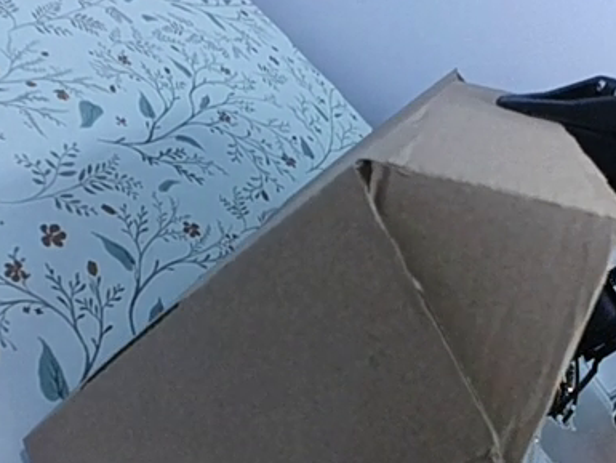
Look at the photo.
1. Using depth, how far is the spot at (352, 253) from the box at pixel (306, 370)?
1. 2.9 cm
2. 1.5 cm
1
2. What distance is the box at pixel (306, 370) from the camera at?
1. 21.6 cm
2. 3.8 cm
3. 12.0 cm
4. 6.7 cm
3
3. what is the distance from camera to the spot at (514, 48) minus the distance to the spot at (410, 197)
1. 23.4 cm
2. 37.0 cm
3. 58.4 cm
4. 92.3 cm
3
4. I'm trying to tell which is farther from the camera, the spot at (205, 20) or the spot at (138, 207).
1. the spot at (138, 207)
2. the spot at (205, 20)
2
